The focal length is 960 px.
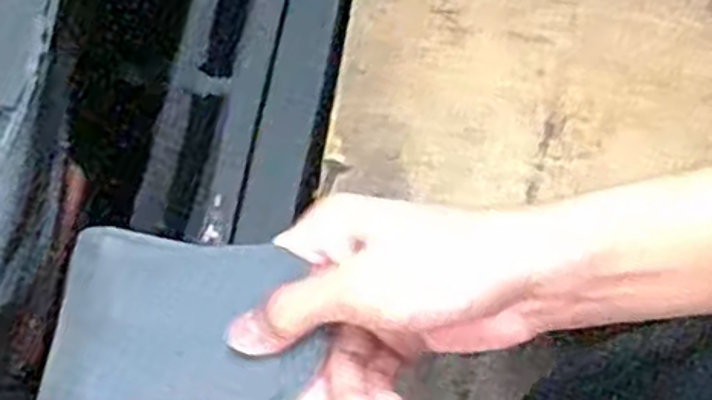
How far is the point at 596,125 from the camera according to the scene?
0.970 m

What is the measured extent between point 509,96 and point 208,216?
329 millimetres

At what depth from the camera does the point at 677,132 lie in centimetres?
96.9

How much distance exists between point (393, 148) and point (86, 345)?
55.7cm

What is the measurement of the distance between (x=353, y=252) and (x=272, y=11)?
0.567 meters

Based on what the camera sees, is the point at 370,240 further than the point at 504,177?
No

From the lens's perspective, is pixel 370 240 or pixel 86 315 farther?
pixel 86 315

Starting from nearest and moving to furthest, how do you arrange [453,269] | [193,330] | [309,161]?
[453,269]
[193,330]
[309,161]

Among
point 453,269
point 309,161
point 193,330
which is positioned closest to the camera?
point 453,269

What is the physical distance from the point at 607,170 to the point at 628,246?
58.8 cm

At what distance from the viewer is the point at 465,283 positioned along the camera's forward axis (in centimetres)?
37.8

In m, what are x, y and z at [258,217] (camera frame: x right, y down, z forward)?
(-0.092, 0.017, 0.914)

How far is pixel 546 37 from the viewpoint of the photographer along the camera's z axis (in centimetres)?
99.3

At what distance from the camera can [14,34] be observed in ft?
1.274

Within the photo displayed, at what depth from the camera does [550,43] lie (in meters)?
0.989

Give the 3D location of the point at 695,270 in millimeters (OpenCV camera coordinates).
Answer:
(138, 29, 389)

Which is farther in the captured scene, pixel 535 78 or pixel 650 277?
pixel 535 78

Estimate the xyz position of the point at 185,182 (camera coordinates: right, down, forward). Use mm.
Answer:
(-157, -16, 884)

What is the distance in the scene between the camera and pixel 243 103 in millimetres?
919

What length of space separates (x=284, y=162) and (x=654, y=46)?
1.319 ft

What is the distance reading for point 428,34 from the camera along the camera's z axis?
0.992 m

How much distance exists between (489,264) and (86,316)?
0.196 m

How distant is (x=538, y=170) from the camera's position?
0.957 metres
